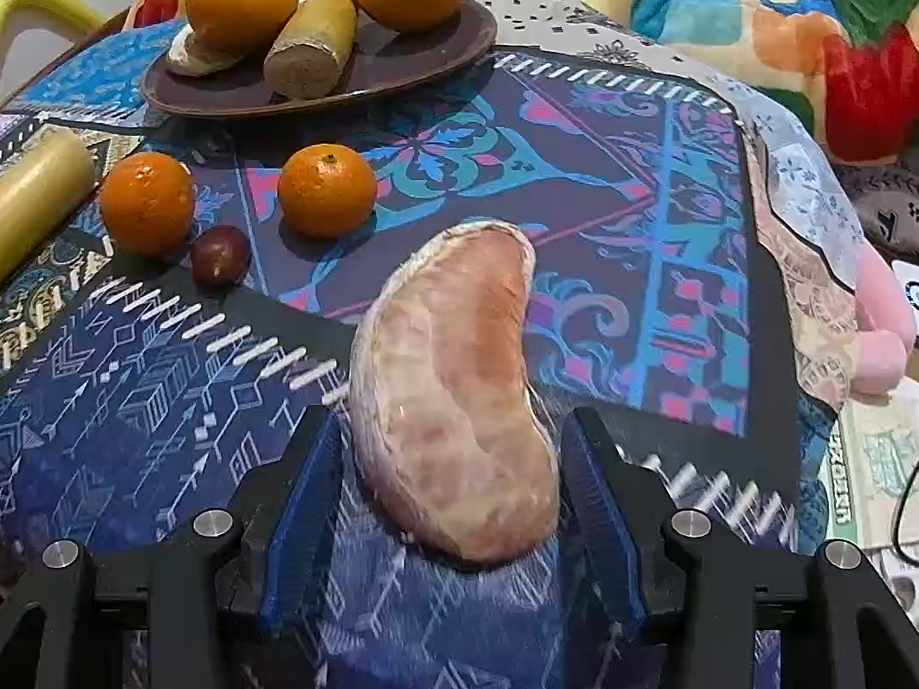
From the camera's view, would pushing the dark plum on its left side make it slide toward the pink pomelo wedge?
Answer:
yes
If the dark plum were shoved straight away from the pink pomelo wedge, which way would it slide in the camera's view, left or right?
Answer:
left
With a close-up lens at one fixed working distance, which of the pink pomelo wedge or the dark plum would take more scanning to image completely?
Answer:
the pink pomelo wedge
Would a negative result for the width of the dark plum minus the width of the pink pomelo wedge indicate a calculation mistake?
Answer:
no
